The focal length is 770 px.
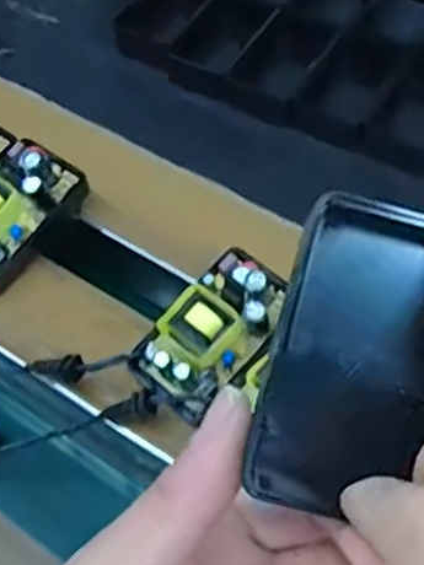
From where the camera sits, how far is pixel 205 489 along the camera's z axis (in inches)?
7.20

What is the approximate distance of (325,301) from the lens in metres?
0.19

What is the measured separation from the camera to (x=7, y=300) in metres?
0.36

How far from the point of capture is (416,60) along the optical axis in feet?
1.61

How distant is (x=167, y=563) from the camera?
0.18 metres

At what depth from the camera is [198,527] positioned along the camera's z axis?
0.18 m

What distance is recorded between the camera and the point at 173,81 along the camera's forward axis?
48.5 centimetres

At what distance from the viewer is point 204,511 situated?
18.3 cm

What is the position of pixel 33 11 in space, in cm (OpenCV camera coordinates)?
(-12.1, -18.3, 54.7)

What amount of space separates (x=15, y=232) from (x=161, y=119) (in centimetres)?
16.0

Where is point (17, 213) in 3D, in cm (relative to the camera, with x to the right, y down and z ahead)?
(-8.8, -3.1, 35.7)

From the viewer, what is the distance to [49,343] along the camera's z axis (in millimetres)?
344

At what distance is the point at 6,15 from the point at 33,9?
0.062 ft

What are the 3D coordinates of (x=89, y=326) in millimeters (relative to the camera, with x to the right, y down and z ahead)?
(-54, 20, 344)
